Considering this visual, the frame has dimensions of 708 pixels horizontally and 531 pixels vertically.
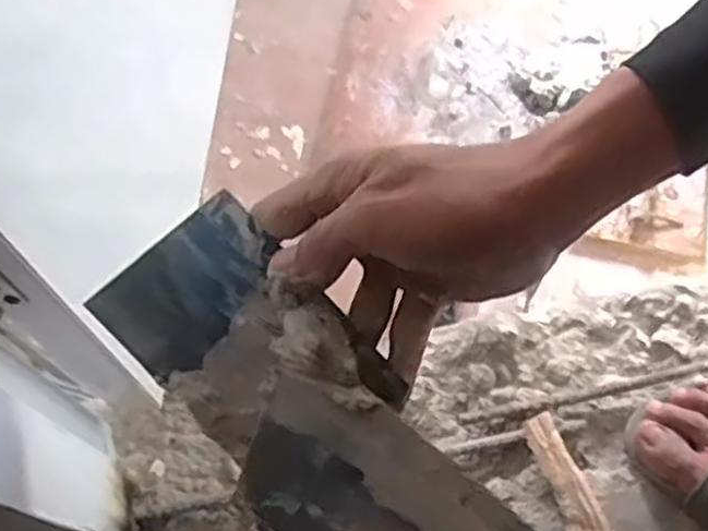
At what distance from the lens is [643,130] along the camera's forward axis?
30.4 cm

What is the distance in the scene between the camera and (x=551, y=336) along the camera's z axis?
64.1 cm

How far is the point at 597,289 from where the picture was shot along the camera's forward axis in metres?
0.932

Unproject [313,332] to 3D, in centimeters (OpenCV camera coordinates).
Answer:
(-1.7, 2.9, 34.7)

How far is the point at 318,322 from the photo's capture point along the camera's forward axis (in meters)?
0.352

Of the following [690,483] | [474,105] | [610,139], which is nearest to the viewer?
[610,139]

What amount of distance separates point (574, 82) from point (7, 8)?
67.3 centimetres

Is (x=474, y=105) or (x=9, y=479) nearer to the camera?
(x=9, y=479)

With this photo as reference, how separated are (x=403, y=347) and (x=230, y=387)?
0.292 ft

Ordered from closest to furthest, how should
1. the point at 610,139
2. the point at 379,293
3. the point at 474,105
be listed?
1. the point at 610,139
2. the point at 379,293
3. the point at 474,105

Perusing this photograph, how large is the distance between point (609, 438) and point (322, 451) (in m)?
0.326

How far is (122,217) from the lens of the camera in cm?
100.7

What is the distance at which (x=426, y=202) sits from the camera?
315 mm

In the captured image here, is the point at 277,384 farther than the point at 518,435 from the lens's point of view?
No

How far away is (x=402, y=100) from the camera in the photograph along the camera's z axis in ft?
3.465

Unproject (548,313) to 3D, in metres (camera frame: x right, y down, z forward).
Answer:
(0.162, 0.040, 0.652)

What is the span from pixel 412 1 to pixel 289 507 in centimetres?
88.4

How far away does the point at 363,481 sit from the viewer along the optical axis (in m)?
0.359

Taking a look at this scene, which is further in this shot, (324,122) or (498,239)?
(324,122)

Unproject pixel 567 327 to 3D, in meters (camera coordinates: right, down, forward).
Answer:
(0.176, 0.051, 0.644)

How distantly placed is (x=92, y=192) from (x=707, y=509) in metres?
0.768

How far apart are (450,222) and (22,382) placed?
0.877ft

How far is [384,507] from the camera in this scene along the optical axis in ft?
1.160
